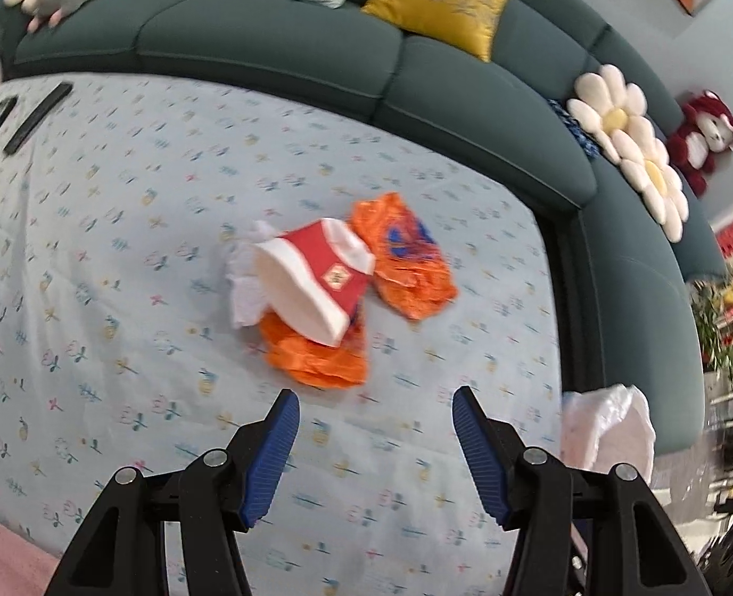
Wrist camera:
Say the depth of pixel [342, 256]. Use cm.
26.6
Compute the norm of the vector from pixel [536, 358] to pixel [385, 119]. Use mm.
652
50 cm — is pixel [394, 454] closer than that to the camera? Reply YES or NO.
YES.
